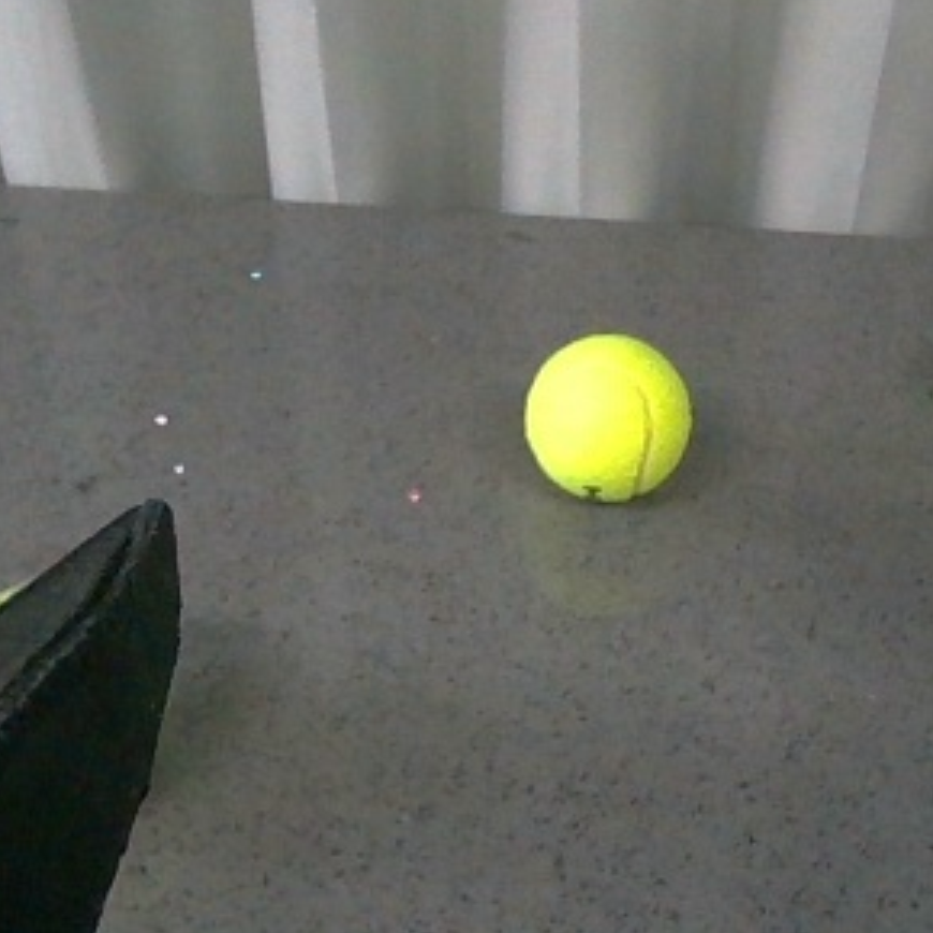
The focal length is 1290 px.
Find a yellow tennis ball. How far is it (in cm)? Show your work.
Pixel: (609, 400)
Opposite edges: (526, 418), (690, 418)
Apparent size = 690 − 526 = 164 px
Physical size ≈ 6.7 cm
Depth = focal length × physical size ÷ apparent size = 1290 × 6.7 ÷ 164 = 52.7 cm
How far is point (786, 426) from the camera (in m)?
0.588
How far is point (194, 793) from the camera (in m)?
0.405
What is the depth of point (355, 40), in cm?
69.8
